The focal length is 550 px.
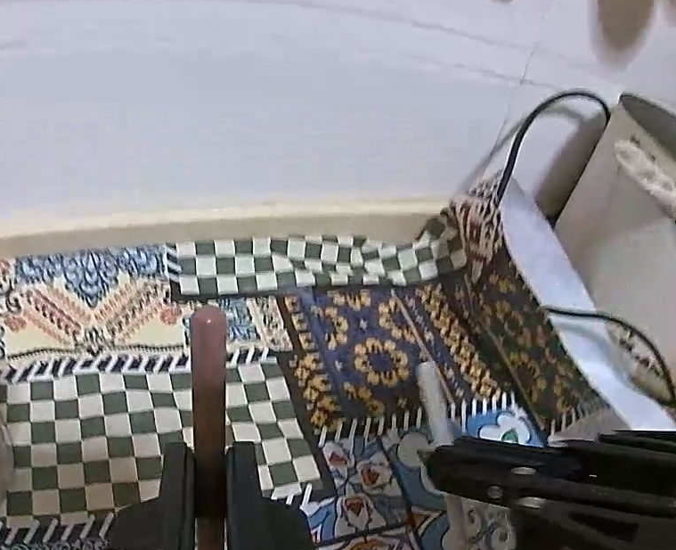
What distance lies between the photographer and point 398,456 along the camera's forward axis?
32.9 cm

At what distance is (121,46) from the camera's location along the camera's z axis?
0.940ft

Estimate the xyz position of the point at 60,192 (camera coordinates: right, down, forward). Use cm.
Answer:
(-18.4, -5.9, 33.2)

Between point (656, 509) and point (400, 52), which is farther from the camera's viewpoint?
point (400, 52)

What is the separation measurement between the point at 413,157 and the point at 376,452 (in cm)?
24.2

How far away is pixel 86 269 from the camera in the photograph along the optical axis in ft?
1.14

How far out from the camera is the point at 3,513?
0.23 meters

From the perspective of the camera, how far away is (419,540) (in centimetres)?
29.1

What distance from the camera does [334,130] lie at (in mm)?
397

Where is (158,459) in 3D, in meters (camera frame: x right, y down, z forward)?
(-0.098, 0.103, 0.279)

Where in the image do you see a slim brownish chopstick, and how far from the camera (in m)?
[209,461], 0.106 m

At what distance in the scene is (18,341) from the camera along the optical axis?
30.6 centimetres

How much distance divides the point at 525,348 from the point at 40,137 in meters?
0.37

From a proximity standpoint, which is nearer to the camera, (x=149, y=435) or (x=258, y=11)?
(x=149, y=435)

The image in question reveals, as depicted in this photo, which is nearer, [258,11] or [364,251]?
[258,11]

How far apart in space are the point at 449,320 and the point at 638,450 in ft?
0.87

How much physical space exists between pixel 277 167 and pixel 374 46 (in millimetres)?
115

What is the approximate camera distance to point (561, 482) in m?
0.16
